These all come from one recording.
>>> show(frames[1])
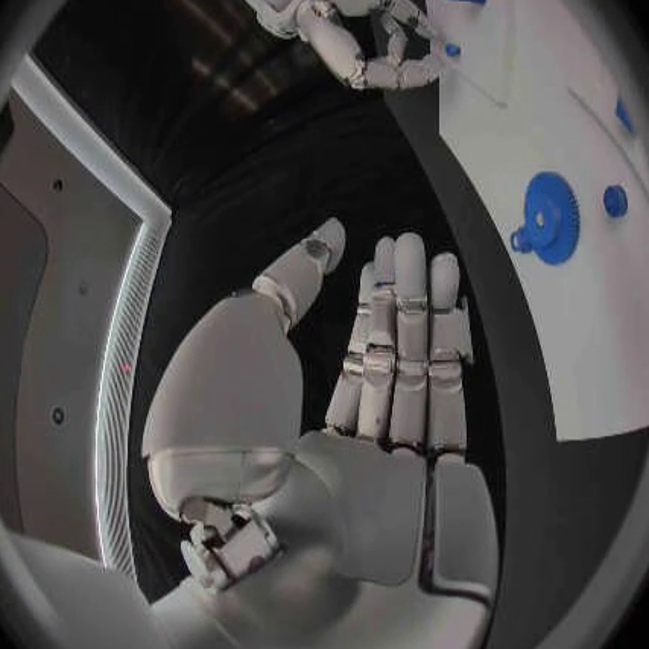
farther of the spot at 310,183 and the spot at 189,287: the spot at 189,287
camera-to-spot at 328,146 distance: 36.1 in
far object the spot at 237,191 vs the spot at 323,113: the spot at 237,191
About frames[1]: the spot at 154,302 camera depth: 48.6 in
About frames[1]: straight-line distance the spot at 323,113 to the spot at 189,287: 45.1 in
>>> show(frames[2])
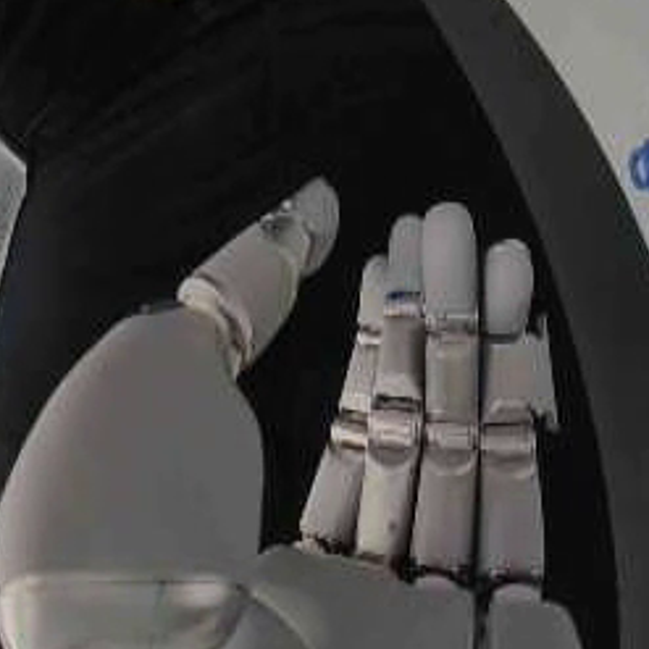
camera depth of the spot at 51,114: 47.5 in
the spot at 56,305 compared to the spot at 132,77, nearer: the spot at 56,305
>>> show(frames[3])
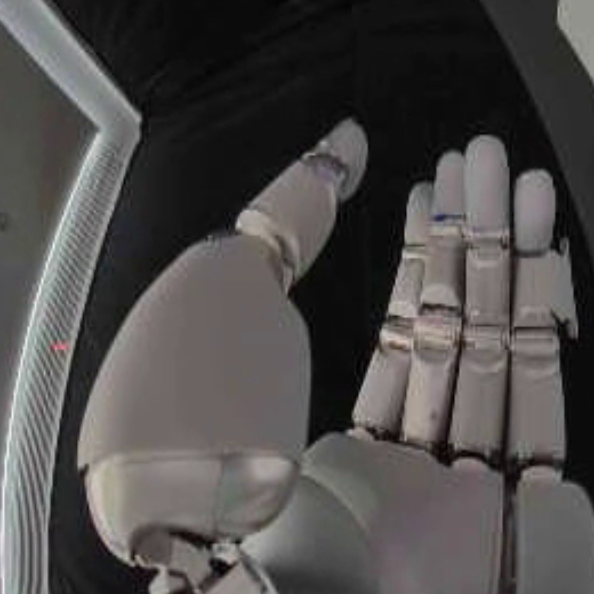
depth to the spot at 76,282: 55.6 in
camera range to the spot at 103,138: 57.9 in
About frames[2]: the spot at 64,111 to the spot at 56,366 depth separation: 11.5 in
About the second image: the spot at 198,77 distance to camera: 41.4 in
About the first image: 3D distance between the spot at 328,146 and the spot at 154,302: 57.6 in
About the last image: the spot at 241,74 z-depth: 48.6 in
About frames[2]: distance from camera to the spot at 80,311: 37.8 in
